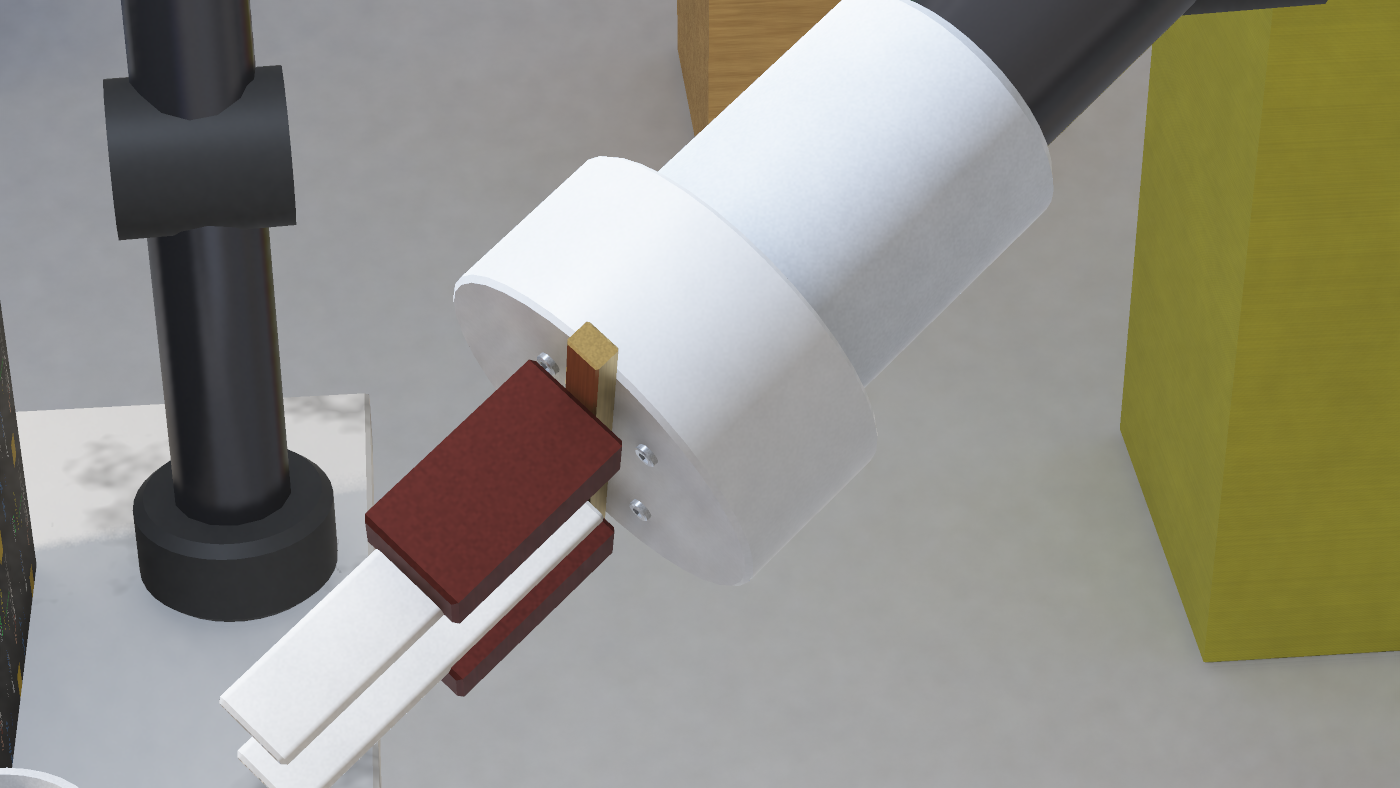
[request] Work out how far the surface at (481, 208) is from the camera's viewpoint.
[reply] Roughly 3060 millimetres
[request] Checking: how far is the surface at (298, 551) from my camera right now?
[reply] Roughly 1200 millimetres
[request] what is distance of the surface at (221, 411) to the camera
[reply] Roughly 1172 millimetres
